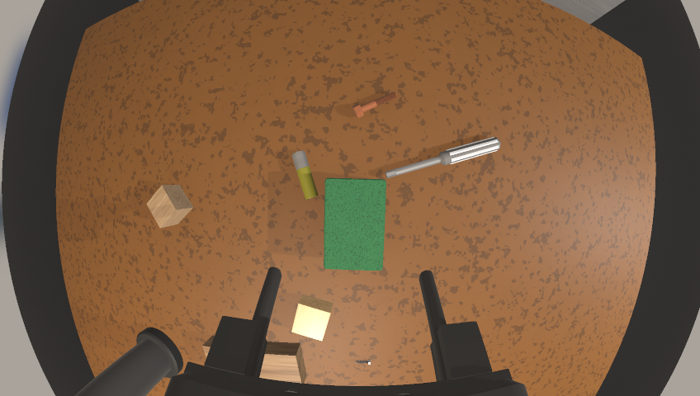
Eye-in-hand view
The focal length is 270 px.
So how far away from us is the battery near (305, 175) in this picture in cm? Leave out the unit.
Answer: 27
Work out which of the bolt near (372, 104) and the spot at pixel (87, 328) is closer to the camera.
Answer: bolt near (372, 104)
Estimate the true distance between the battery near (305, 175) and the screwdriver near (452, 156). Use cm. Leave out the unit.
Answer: 15
